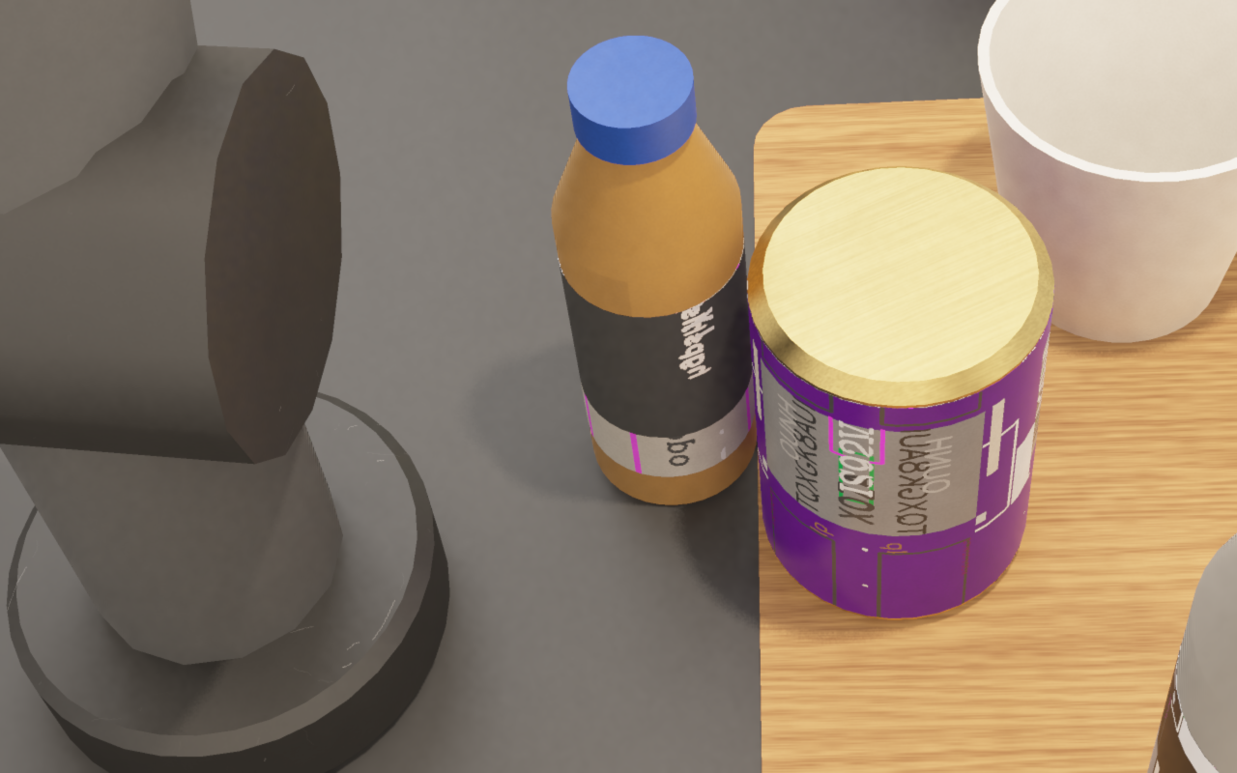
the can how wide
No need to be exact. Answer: That'd be about 7 cm.
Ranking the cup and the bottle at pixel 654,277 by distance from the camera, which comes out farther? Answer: The cup sits farther back.
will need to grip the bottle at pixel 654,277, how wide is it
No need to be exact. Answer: I'd estimate 5 cm.
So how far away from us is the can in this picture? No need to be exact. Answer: The depth is 49 cm.
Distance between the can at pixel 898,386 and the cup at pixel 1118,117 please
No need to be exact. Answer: Roughly 19 cm.
